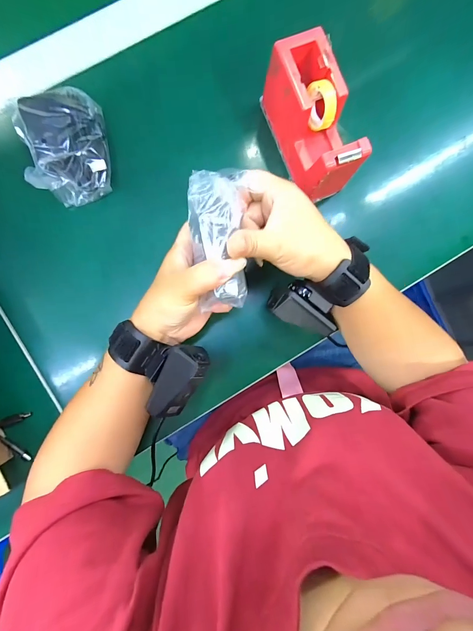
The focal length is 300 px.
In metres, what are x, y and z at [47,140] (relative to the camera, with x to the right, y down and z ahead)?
(-0.187, -0.173, 0.292)

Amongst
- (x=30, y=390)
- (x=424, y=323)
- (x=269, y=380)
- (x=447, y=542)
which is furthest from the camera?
(x=269, y=380)

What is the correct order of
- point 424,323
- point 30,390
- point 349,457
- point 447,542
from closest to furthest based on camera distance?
point 447,542 < point 349,457 < point 424,323 < point 30,390

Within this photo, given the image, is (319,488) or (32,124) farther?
(32,124)

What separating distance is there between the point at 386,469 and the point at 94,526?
215 mm

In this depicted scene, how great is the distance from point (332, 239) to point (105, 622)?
0.933 ft

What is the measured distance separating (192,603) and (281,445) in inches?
5.22

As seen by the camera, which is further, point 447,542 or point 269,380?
point 269,380

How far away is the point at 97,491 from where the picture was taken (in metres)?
0.24

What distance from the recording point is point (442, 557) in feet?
0.50

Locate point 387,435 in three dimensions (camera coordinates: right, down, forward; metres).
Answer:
(0.119, 0.094, 0.232)

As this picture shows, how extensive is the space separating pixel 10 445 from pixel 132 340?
19.6cm

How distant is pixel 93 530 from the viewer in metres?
0.21

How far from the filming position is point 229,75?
34.4 centimetres

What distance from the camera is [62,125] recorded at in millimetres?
297

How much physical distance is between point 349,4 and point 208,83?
0.29 metres

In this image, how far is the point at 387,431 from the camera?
235mm

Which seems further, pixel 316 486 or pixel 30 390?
pixel 30 390

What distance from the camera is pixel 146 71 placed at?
0.33m

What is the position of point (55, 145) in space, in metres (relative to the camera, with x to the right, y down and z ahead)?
(-0.180, -0.170, 0.294)

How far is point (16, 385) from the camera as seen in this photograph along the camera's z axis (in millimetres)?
317

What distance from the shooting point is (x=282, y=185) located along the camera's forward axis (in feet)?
0.77

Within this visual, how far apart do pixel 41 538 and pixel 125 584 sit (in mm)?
82
